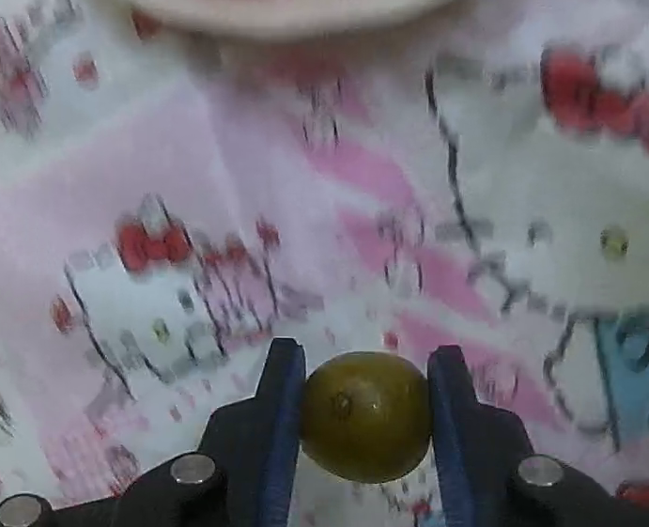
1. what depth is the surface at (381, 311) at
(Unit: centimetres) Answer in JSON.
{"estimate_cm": 17.5}
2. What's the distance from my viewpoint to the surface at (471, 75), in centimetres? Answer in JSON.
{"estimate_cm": 18.5}
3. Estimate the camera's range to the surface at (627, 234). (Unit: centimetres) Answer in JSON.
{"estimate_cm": 16.9}
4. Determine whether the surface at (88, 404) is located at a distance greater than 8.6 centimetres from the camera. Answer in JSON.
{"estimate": true}
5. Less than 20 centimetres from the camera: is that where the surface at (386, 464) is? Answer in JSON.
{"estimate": true}
